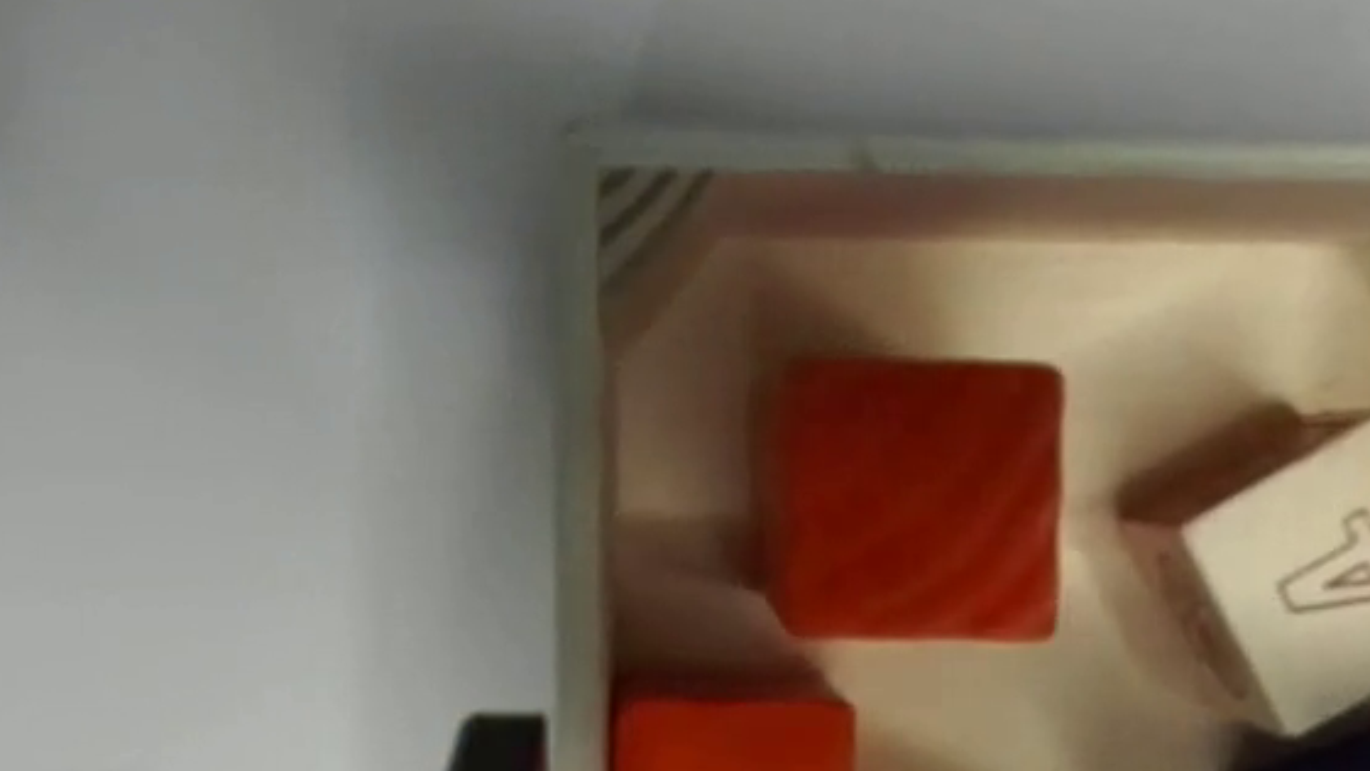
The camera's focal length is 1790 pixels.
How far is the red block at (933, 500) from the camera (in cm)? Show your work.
True span ~ 3.4 cm
Opposite edges: (764, 500), (1058, 500)
Span in pixels = 1058 - 764 = 294 px
Depth = focal length * true span / span in pixels = 1790 * 3.4 / 294 = 20.7 cm
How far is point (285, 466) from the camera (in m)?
0.249
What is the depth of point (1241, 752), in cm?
25.3
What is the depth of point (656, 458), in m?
0.247
